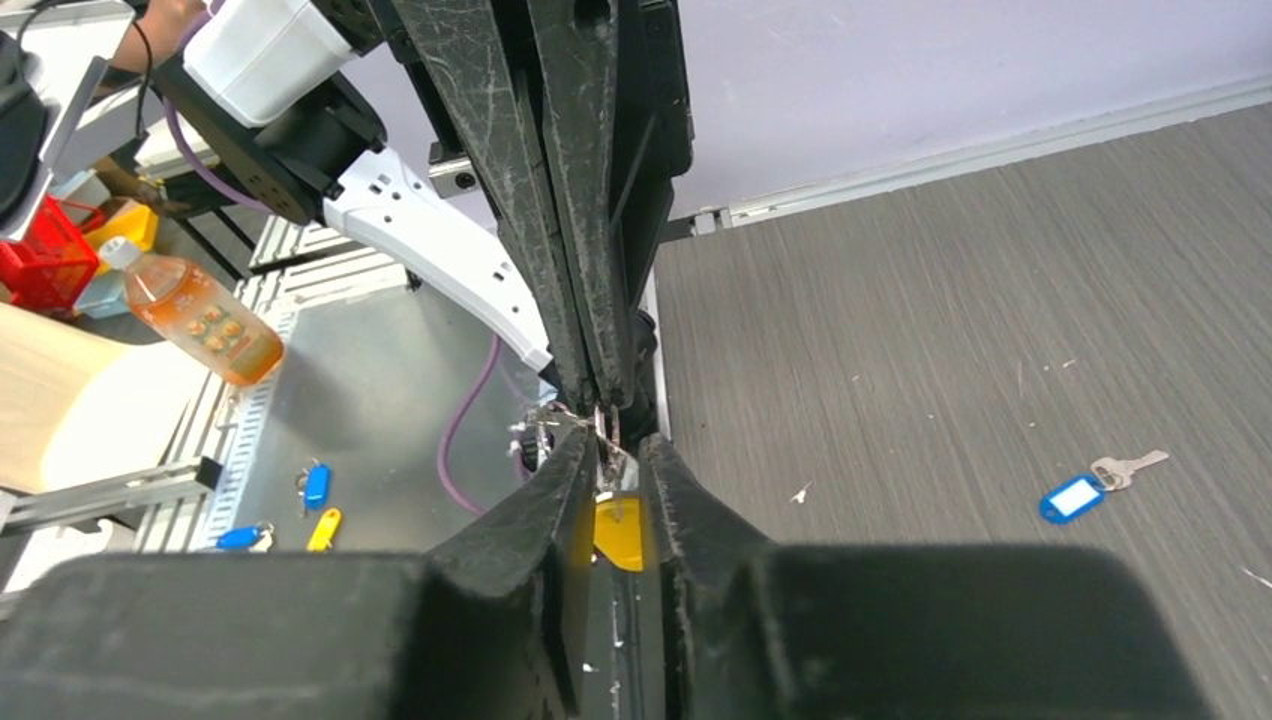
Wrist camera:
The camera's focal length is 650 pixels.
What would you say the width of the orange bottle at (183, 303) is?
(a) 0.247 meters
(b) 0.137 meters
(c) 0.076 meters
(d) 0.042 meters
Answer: c
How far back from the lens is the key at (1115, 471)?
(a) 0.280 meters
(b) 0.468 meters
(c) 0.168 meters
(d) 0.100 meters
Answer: b
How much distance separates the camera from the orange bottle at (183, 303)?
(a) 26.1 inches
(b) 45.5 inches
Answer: a
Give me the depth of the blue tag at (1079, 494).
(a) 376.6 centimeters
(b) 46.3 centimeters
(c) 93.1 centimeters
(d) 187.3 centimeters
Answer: b
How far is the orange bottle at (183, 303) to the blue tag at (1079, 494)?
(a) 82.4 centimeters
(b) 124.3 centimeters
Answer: a
